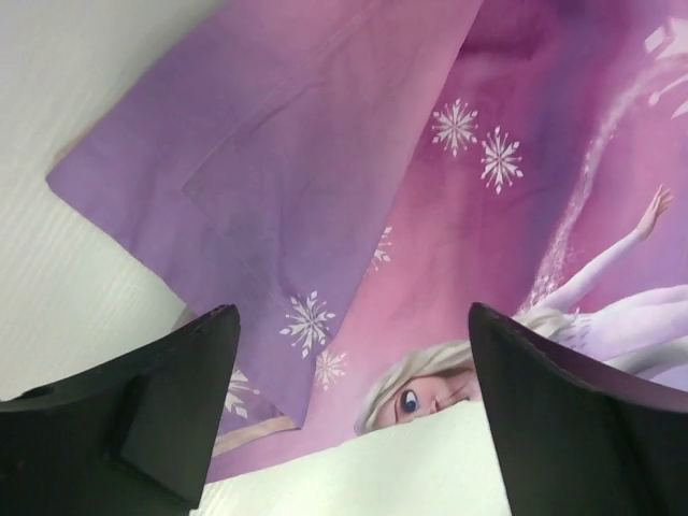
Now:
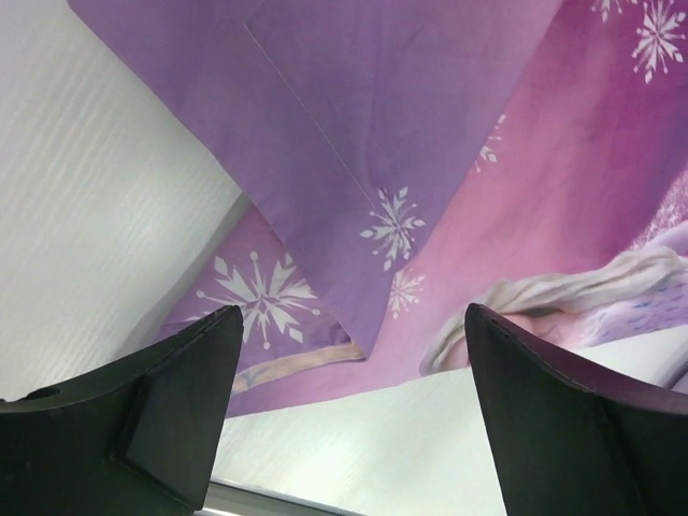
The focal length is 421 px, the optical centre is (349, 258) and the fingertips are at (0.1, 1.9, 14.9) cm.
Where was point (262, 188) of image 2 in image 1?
[202, 302]
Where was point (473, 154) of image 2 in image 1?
[366, 260]
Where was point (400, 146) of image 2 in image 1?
[306, 263]
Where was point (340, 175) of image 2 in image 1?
[259, 291]
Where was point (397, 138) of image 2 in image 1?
[303, 257]
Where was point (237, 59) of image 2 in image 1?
[176, 214]
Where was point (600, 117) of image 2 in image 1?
[467, 221]
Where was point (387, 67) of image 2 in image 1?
[290, 208]
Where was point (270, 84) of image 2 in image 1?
[202, 229]
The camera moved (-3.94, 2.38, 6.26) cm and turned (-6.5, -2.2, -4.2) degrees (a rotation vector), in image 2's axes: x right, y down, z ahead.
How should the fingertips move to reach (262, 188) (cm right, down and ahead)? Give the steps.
In image 1: (202, 302)
Lens distortion: small
Corrected for the turn = (202, 302) rotated by (6.5, 2.2, 4.2) degrees = (219, 244)
Parallax in y = 244 − 188 = 56 px
Pixels from centre = 244 − 258 = -14 px
Depth = (focal length × move down − pixels from centre × move ahead) ÷ parallax = (421 × 2.38 − (-14) × 6.26) ÷ 56 = (1001.98 − (-87.64)) ÷ 56 = 1089.62 ÷ 56 = 19.5 cm
Right of the camera = (x − centre x) × depth ÷ focal length = (262 − 349) × 19.5 ÷ 421 = -4.0 cm
Down from the camera = (y − centre y) × depth ÷ focal length = (188 − 258) × 19.5 ÷ 421 = -3.2 cm
From the fingertips = (right, down, depth) − fingertips = (-4.0, -3.2, 19.5) − (0.1, 1.9, 14.9) = (-4.1, -5.1, 4.6) cm
If I closed now, would that point be between the fingertips? no
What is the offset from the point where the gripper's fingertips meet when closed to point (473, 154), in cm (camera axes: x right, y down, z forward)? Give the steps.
In image 1: (366, 260)
Lens distortion: small
Corrected for the turn = (366, 260) rotated by (6.5, 2.2, 4.2) degrees = (384, 214)
Parallax in x = 384 − 473 = -89 px
Pixels from centre = 384 − 349 = 35 px
Depth = (focal length × move right − pixels from centre × move ahead) ÷ parallax = (421 × (-3.94) − 35 × 6.26) ÷ (-89) = (-1658.74 − 219.1) ÷ (-89) = -1877.84 ÷ (-89) = 21.1 cm
Right of the camera = (x − centre x) × depth ÷ focal length = (473 − 349) × 21.1 ÷ 421 = 6.2 cm
Down from the camera = (y − centre y) × depth ÷ focal length = (154 − 258) × 21.1 ÷ 421 = -5.2 cm
From the fingertips = (right, down, depth) − fingertips = (6.2, -5.2, 21.1) − (0.1, 1.9, 14.9) = (6.1, -7.1, 6.2) cm
If I closed now, would that point be between the fingertips? no
